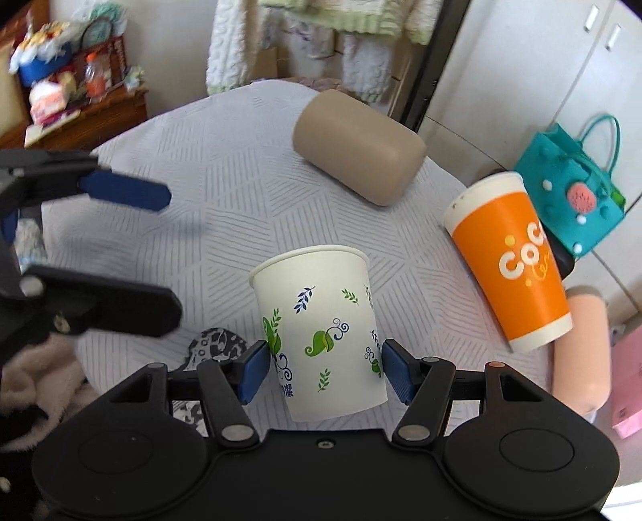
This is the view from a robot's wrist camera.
If a robot wrongly reported which side of the white paper cup at <313, 293> the orange cup at <493, 225> is on, what did it report, right or left?
left
Suppose the orange cup at <493, 225> gets towed away from the white paper cup at <313, 293>. Which side of the orange cup at <493, 225> is at the back, left or right?
left
